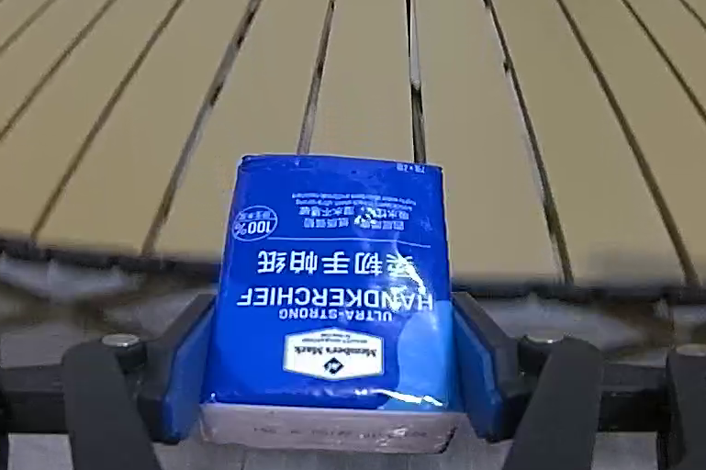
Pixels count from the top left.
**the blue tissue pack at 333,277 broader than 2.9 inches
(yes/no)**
No

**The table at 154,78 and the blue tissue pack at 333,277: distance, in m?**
The real-world distance between the table at 154,78 and the blue tissue pack at 333,277 is approximately 0.303 metres.

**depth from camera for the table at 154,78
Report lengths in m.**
The estimated depth of the table at 154,78 from the camera is 0.415 metres.

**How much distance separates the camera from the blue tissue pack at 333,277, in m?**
The blue tissue pack at 333,277 sits 0.143 metres from the camera.

